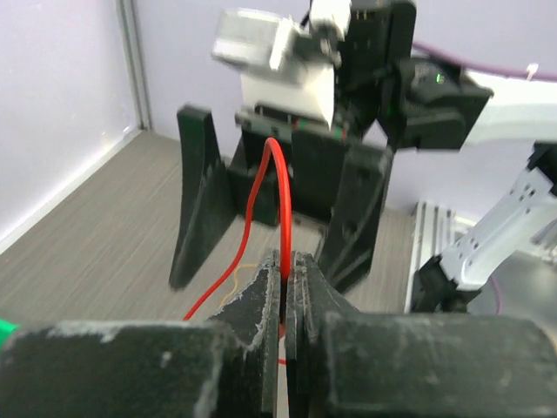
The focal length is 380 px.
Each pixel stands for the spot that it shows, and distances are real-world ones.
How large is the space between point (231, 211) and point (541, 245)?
0.826 m

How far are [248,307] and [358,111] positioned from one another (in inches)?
9.20

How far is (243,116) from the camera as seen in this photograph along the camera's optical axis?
24.2 cm

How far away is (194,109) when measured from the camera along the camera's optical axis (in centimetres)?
23.9

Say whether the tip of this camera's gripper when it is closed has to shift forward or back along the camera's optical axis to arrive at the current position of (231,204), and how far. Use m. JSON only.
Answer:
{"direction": "forward", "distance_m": 0.146}

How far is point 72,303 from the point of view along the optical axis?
2.066 feet

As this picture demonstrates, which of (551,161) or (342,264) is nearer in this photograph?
(342,264)

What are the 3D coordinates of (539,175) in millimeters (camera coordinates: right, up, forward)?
(319, 41, 442)

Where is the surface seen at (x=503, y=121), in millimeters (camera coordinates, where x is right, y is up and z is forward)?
(197, 77, 318)

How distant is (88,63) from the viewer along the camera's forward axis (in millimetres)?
776

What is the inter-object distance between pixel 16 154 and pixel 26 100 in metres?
0.097

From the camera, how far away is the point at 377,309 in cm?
67.6

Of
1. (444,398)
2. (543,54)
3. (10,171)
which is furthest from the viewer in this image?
(10,171)

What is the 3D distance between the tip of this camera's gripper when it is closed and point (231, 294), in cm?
54.3

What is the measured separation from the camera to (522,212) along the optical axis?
45.9 centimetres

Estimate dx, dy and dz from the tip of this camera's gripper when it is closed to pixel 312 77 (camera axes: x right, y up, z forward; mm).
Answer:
(15, 91, 57)

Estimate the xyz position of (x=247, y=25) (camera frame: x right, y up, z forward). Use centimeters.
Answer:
(-1.5, 9.0, 18.5)

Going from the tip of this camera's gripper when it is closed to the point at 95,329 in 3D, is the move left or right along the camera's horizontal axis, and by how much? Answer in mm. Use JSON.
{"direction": "left", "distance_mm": 20}

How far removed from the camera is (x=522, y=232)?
468 mm

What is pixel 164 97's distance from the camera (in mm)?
944

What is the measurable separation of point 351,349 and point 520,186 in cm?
53.7

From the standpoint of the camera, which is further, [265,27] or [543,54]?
[543,54]

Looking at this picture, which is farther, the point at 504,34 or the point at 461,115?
the point at 504,34

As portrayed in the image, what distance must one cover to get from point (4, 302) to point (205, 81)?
58.1cm

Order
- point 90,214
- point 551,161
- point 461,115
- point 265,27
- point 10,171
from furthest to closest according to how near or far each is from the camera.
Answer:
point 90,214, point 10,171, point 551,161, point 461,115, point 265,27

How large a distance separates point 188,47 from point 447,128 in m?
0.700

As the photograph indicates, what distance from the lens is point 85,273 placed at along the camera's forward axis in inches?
26.45
